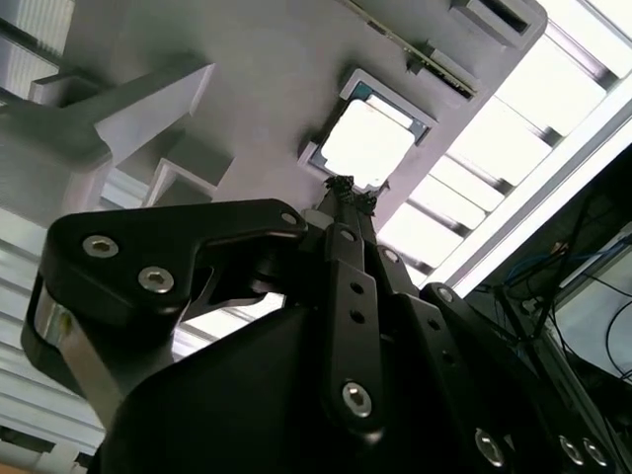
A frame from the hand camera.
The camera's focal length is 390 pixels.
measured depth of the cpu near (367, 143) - 22.3 centimetres
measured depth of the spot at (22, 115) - 10.2 centimetres
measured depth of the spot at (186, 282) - 7.7 centimetres
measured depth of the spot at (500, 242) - 27.8 centimetres
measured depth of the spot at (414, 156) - 24.0 centimetres
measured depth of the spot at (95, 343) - 6.9 centimetres
